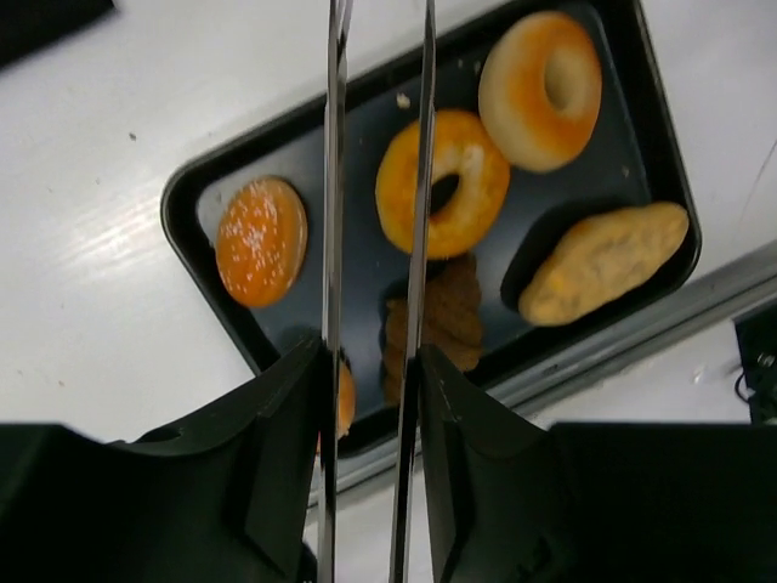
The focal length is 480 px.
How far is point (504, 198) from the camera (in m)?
0.317
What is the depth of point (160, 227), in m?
0.316
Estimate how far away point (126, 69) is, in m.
0.289
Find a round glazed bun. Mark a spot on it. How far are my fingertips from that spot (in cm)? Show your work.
Where the fingertips would meet: pixel (369, 349), depth: about 14.9 cm
Round glazed bun: pixel (540, 81), depth: about 27.6 cm
Forward = object depth - fingertip depth = 27.6 - 14.9 = 12.7 cm
Right of the fingertips: about 9.5 cm
Down from the fingertips: about -14.1 cm
Distance = sqrt(forward^2 + right^2 + down^2) = sqrt(12.7^2 + 9.5^2 + (-14.1)^2) = 21.2 cm
